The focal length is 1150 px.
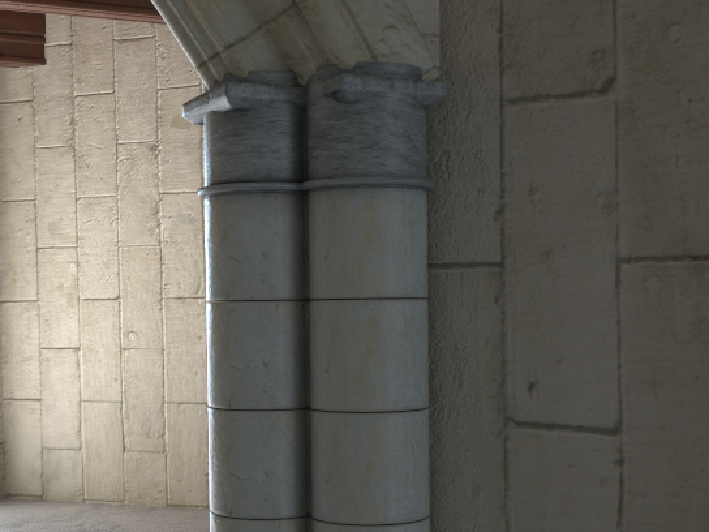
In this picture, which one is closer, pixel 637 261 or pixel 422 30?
pixel 637 261

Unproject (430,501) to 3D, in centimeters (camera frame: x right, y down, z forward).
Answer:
(17, 52, 253)

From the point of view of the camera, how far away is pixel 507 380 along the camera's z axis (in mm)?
2440

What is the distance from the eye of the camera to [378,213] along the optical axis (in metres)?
2.36

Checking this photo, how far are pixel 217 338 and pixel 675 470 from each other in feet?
3.18

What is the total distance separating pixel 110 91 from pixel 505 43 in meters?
5.52

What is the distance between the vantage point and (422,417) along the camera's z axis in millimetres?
2413

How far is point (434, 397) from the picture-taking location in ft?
8.32

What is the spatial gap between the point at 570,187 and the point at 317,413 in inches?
27.2

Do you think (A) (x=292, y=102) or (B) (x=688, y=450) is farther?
(A) (x=292, y=102)

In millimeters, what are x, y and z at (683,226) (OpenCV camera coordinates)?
(623, -73, 2244)

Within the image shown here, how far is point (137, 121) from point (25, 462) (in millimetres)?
2427

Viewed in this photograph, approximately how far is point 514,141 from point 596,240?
28 centimetres

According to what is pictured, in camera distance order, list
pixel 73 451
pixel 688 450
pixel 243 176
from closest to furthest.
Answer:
pixel 688 450, pixel 243 176, pixel 73 451

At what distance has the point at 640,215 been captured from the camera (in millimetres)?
2291

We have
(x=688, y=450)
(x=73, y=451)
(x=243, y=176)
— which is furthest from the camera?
(x=73, y=451)

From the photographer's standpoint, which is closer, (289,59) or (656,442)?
(656,442)

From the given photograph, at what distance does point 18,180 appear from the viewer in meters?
7.79

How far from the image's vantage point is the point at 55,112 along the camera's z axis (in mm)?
7718

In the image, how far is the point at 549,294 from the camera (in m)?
2.39

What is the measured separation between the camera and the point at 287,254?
244 centimetres

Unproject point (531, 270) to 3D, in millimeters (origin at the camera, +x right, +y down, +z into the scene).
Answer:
(364, 11, 2418)

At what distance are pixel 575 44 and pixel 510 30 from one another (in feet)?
0.50
